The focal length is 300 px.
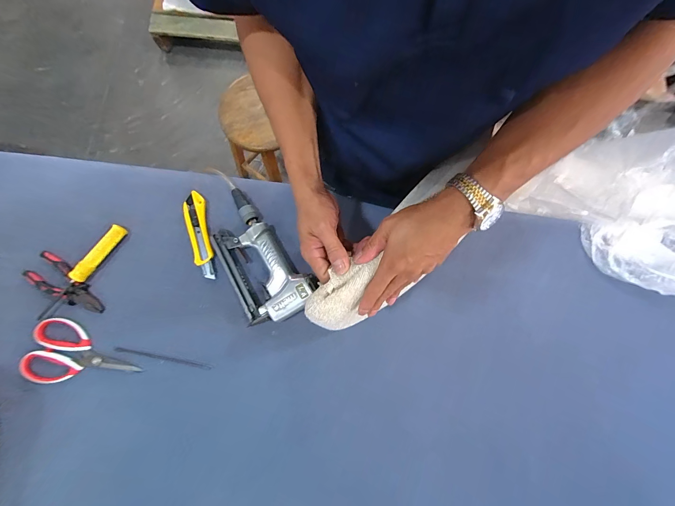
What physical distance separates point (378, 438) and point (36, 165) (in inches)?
34.72

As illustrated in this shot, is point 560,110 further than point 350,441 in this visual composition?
No

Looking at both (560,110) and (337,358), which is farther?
(337,358)

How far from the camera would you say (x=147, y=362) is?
50.8cm

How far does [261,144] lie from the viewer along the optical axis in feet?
3.037

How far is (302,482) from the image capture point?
0.477 metres

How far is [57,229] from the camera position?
55.4 cm

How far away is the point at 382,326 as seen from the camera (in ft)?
1.789

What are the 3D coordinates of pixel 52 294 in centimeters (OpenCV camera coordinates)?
(-49.2, 7.2, 51.8)

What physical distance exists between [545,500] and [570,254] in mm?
405

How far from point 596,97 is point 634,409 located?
50.0cm

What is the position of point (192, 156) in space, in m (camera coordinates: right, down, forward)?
(-0.660, -0.440, 1.369)

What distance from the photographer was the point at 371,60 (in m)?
0.243

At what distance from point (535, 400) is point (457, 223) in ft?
1.256

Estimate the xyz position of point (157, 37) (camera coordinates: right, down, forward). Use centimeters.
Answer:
(-84.2, -100.9, 140.4)

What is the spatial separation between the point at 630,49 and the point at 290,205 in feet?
1.596

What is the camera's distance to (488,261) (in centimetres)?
55.7

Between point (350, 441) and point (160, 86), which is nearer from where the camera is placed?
point (350, 441)

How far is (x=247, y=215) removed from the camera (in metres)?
0.538

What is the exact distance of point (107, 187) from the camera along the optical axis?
584 millimetres

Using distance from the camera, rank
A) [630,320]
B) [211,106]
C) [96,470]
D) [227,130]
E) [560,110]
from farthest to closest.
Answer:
[211,106] → [227,130] → [630,320] → [96,470] → [560,110]

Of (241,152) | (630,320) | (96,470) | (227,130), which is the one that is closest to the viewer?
(96,470)

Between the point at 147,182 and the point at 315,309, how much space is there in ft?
1.533
